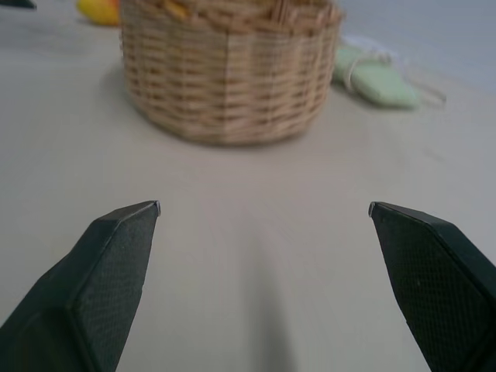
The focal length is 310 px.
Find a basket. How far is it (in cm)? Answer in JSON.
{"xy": [229, 71], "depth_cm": 22.5}
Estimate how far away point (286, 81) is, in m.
0.232
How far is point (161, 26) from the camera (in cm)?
22.1
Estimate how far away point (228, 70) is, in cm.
22.4
